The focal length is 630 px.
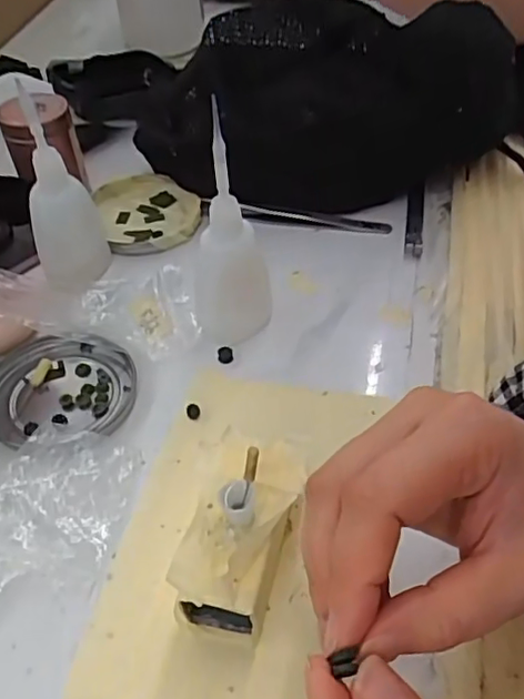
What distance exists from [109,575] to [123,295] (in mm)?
183

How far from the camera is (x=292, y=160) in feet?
1.401

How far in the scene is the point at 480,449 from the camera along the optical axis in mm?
178

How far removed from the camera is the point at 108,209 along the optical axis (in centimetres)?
47.0

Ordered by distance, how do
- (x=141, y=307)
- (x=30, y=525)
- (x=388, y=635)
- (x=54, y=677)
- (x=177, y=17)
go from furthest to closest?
1. (x=177, y=17)
2. (x=141, y=307)
3. (x=30, y=525)
4. (x=54, y=677)
5. (x=388, y=635)

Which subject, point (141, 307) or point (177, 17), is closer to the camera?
point (141, 307)

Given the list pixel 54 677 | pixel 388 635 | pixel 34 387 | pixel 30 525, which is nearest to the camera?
pixel 388 635

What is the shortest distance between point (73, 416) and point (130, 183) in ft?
0.685

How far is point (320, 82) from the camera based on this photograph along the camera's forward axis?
0.427 metres

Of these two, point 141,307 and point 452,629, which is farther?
point 141,307

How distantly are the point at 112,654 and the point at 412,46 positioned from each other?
378 millimetres

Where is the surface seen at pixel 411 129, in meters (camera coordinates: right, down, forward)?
(0.096, -0.138, 0.421)

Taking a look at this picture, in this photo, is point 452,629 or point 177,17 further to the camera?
point 177,17

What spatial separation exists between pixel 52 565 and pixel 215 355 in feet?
0.467

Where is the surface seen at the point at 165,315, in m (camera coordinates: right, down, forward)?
(-0.056, -0.018, 0.379)

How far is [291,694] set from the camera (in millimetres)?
232

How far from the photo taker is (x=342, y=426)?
0.325m

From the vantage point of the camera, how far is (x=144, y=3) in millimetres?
690

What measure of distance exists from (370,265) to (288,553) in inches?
8.33

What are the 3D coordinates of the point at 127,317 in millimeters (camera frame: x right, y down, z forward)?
(-79, -17, 384)

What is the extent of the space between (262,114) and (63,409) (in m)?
0.234

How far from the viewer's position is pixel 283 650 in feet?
0.798

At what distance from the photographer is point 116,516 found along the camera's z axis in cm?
28.9
